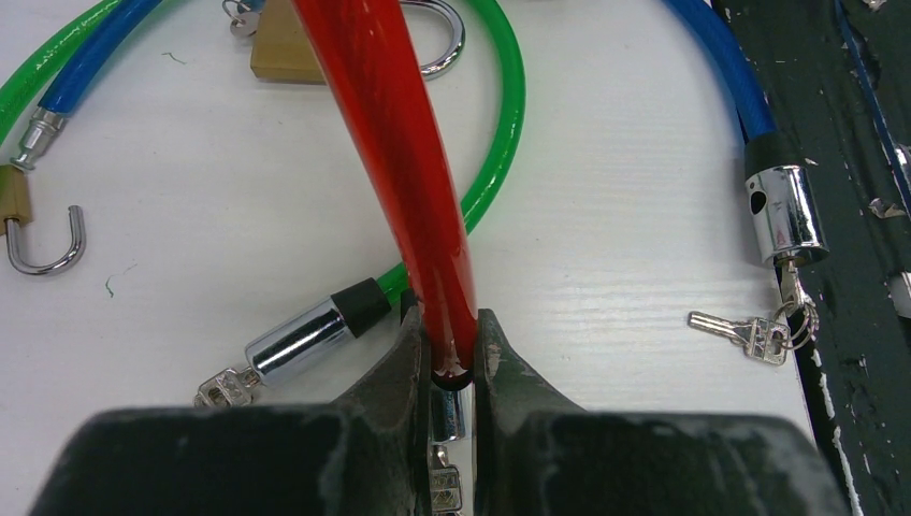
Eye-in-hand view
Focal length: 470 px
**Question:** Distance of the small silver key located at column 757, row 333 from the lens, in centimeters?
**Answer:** The depth is 19.7 cm.

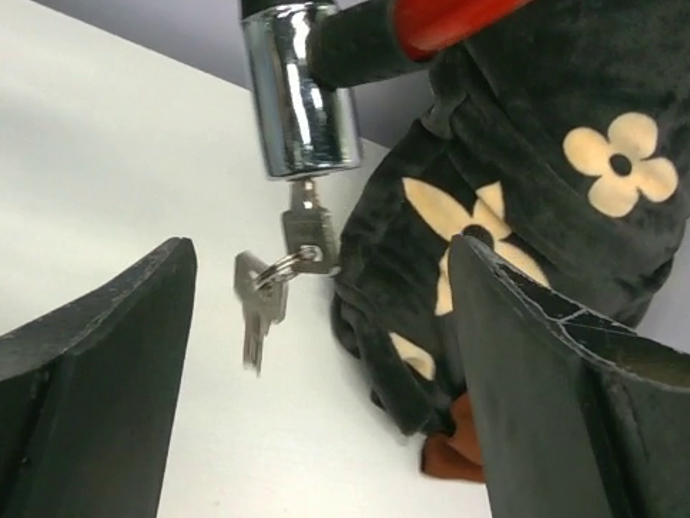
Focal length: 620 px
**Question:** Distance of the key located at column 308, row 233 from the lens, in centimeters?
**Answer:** The depth is 15.2 cm.

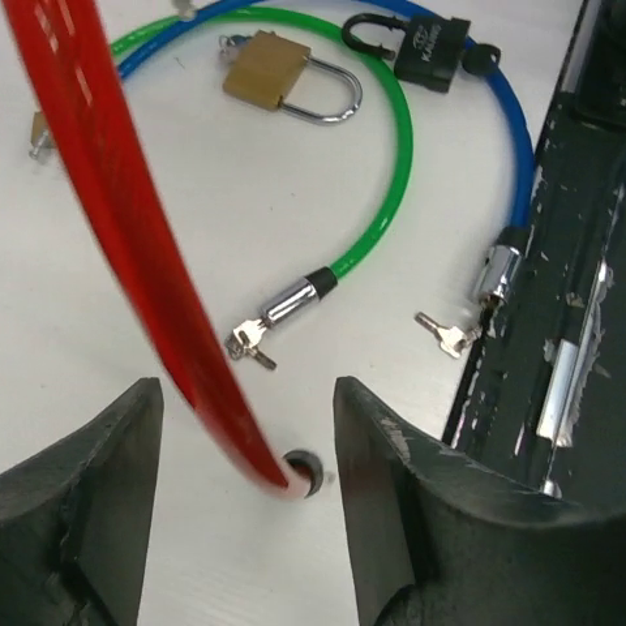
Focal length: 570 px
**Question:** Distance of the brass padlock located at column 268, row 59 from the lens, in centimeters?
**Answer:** The depth is 47.4 cm.

